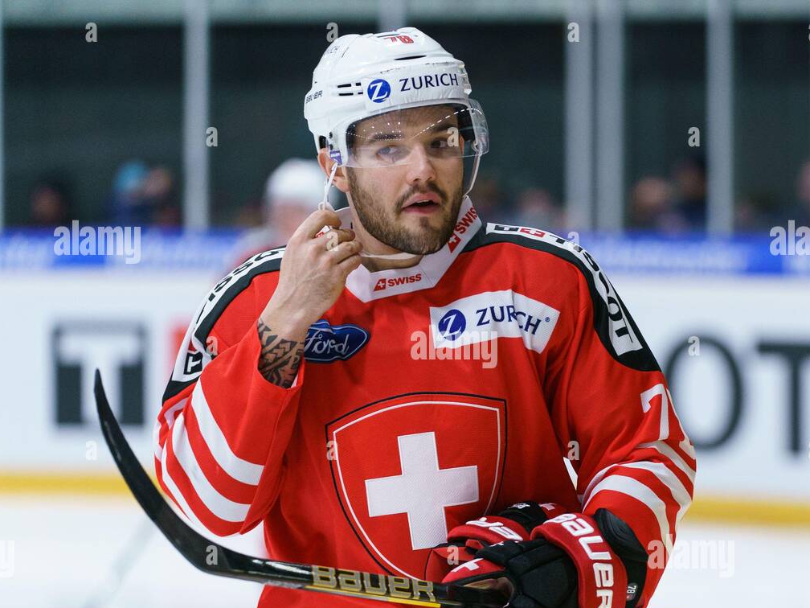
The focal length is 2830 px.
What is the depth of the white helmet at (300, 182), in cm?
765.2
